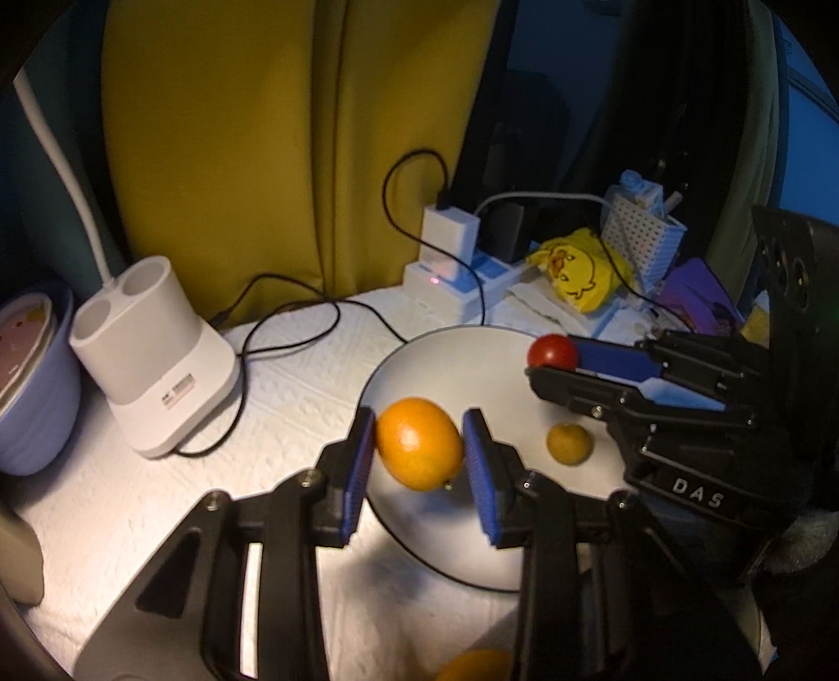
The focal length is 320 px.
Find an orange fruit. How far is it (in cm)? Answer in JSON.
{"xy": [418, 440], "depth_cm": 10.6}
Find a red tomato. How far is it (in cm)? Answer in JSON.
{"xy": [549, 351], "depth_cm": 15.1}
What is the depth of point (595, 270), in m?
0.27
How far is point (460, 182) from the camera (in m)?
0.33
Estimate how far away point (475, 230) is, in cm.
26.0
